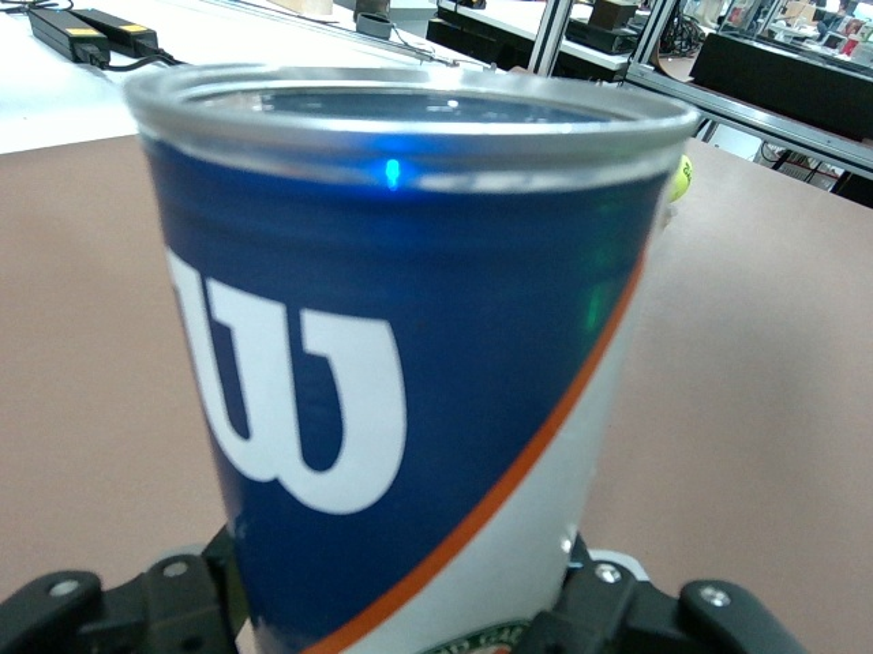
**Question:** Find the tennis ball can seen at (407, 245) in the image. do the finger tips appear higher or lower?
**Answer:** lower

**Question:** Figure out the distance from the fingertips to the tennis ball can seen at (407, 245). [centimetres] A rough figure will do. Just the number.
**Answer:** 12

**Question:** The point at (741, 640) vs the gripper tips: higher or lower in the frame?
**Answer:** lower

